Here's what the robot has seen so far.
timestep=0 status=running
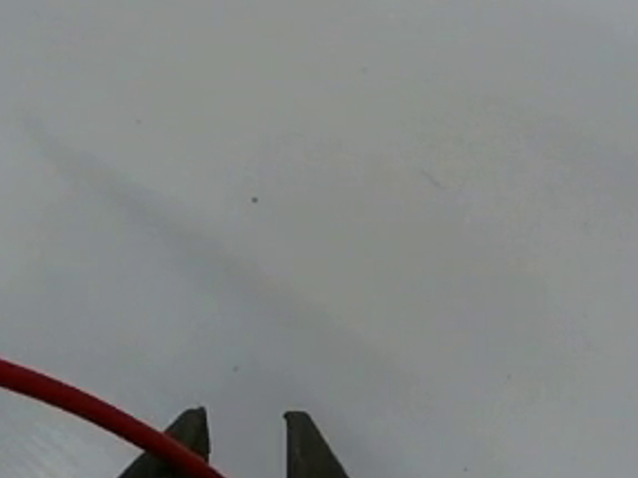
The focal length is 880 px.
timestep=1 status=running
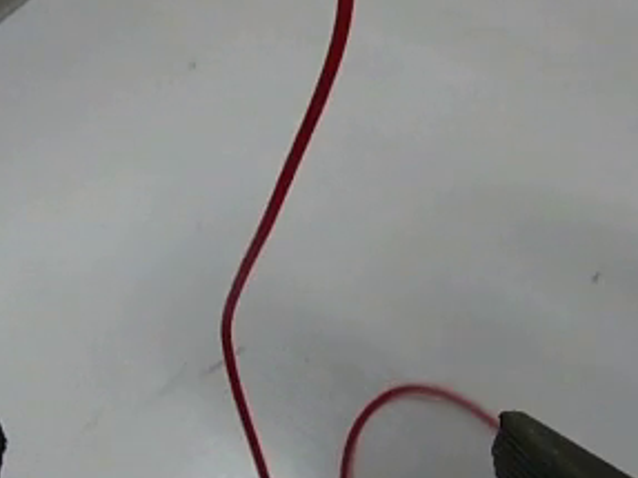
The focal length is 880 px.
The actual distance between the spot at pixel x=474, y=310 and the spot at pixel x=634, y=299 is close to 6.4 cm.
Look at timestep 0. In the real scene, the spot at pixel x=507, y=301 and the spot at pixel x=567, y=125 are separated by 10.0 cm, point to point.
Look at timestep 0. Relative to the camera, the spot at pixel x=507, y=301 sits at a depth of 34.8 cm.
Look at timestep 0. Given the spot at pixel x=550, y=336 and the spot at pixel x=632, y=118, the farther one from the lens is the spot at pixel x=632, y=118.
